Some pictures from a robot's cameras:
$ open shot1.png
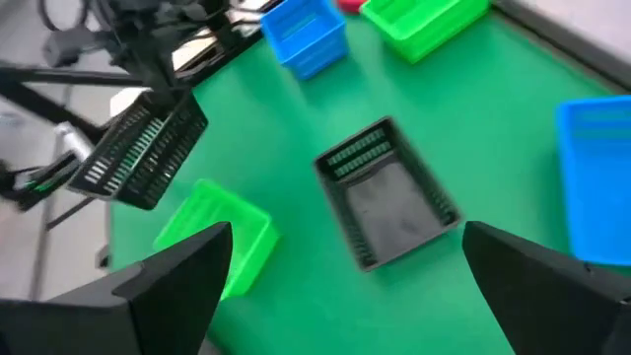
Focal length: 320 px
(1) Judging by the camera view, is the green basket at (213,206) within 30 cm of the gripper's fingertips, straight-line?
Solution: no
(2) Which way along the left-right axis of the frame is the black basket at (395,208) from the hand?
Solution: right
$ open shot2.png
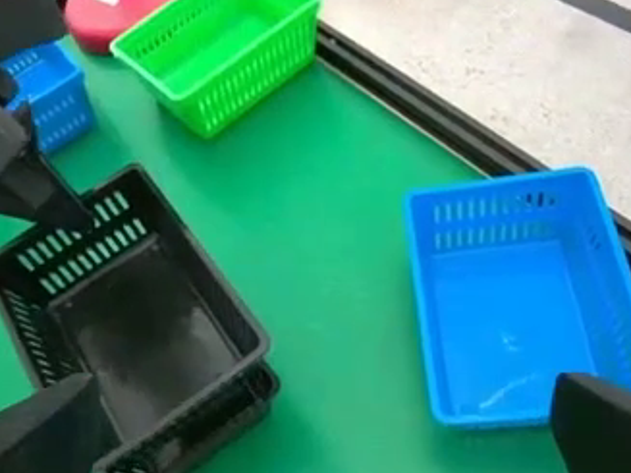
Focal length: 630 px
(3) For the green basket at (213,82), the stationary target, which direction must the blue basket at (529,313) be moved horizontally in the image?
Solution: left
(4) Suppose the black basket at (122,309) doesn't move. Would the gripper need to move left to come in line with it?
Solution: yes
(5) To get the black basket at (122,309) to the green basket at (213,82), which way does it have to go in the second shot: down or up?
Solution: up
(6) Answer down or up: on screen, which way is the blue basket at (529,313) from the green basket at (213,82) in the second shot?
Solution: down
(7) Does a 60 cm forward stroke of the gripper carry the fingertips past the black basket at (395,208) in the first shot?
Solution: yes
